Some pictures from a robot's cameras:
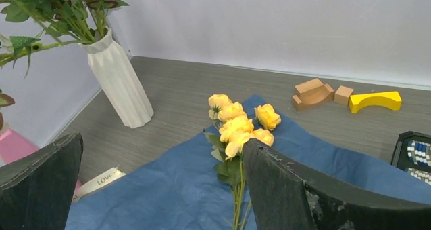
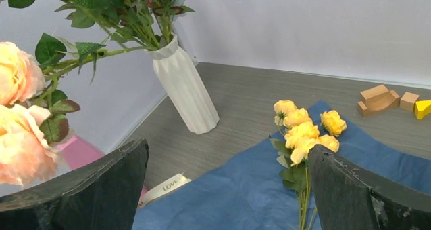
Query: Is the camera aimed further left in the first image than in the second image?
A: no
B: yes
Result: A
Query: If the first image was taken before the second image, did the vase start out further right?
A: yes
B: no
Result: B
